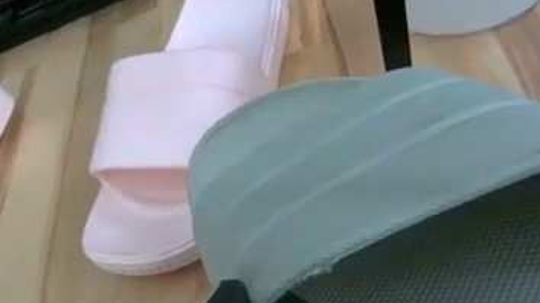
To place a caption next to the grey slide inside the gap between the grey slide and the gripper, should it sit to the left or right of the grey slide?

left

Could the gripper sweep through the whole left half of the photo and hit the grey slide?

no

